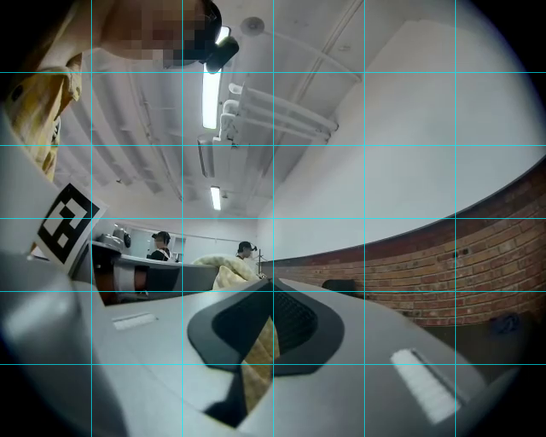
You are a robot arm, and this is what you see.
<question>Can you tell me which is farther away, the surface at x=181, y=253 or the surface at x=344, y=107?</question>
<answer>the surface at x=181, y=253</answer>
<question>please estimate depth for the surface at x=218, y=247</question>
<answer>approximately 13.4 feet</answer>
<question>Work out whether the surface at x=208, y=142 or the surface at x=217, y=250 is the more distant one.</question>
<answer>the surface at x=217, y=250</answer>
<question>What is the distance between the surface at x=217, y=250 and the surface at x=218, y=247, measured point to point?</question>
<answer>approximately 0.3 feet</answer>
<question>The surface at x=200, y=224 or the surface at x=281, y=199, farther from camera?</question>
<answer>the surface at x=200, y=224</answer>
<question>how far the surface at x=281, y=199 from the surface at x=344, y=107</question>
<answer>approximately 6.7 feet</answer>
